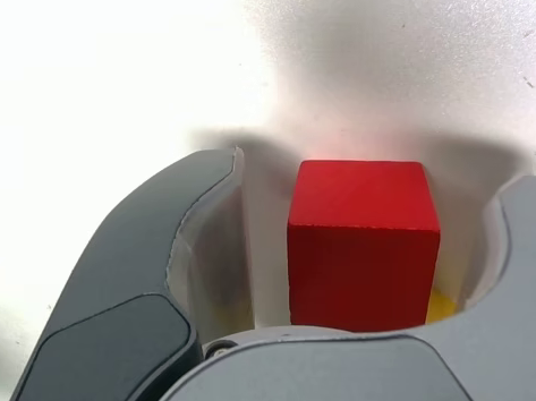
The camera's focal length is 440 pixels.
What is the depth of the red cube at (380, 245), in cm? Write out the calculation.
Actual span ≈ 4.0 cm
Edges: (288, 244), (438, 247)
Span in pixels = sqrt((438 - 288)^2 + (247 - 244)^2) = 150 px
Distance = focal length * actual span / span in pixels = 440 * 4.0 / 150 = 11.7 cm
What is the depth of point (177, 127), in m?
0.158
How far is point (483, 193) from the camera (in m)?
0.146
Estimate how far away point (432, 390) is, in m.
0.054
